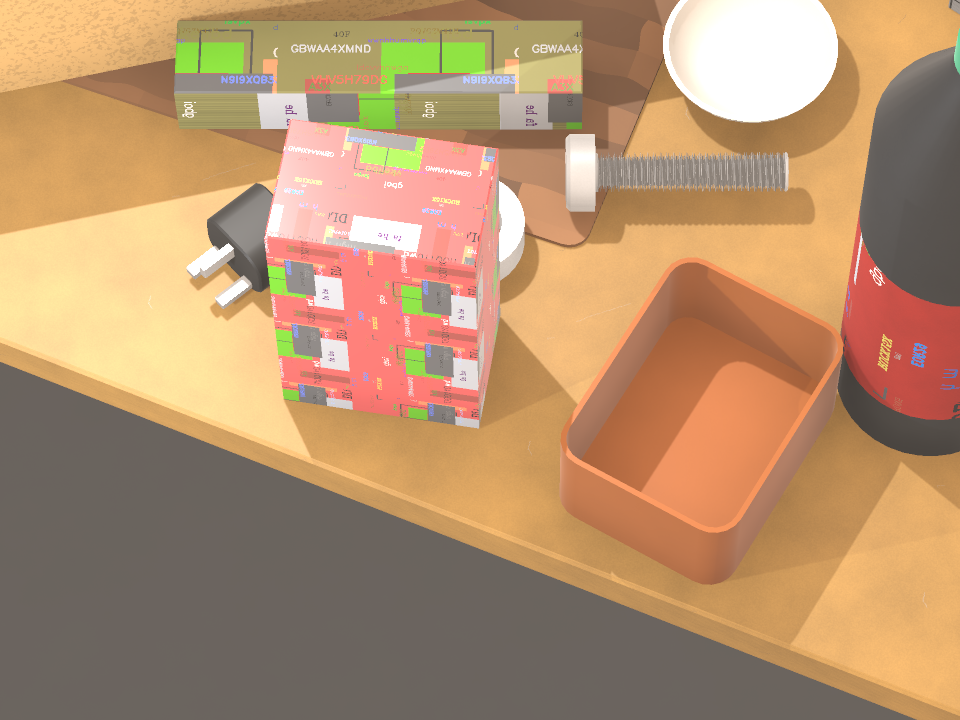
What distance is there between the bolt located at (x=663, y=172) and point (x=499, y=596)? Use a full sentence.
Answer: The actual distance between the bolt located at (x=663, y=172) and point (x=499, y=596) is close to 0.97m.
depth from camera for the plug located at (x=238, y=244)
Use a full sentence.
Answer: The plug located at (x=238, y=244) sits 1.93m from the camera.
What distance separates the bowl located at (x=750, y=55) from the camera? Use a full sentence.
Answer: From the lens, the bowl located at (x=750, y=55) is about 2.01m away.
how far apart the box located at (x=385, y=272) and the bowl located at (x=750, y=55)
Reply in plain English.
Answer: Straight-line distance, the box located at (x=385, y=272) to the bowl located at (x=750, y=55): 0.30m.
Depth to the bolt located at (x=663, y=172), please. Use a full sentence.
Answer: In this image, the depth of the bolt located at (x=663, y=172) is roughly 1.96m.
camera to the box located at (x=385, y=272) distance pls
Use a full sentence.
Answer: The camera is separated from the box located at (x=385, y=272) by 1.80m.
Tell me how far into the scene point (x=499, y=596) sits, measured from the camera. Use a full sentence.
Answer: The image puts point (x=499, y=596) at a depth of 2.88m.
